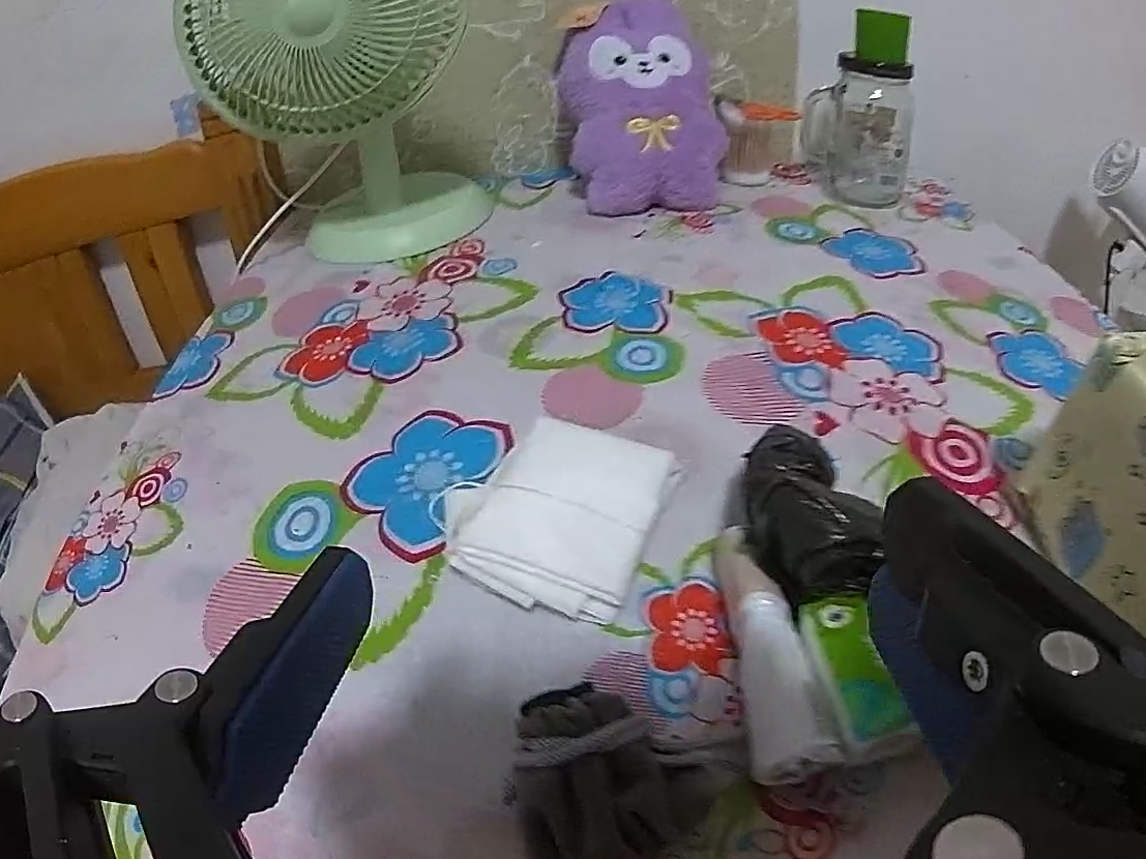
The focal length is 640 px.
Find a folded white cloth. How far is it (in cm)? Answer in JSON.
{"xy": [569, 517], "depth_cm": 23.4}
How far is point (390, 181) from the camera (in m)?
0.511
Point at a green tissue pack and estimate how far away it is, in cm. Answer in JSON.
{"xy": [839, 662], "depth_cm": 17.2}
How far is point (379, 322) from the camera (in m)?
0.406
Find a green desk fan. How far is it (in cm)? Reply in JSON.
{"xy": [326, 36], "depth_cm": 34.2}
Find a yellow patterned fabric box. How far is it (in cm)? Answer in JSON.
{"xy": [1140, 498], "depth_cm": 16.7}
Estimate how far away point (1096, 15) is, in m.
0.563
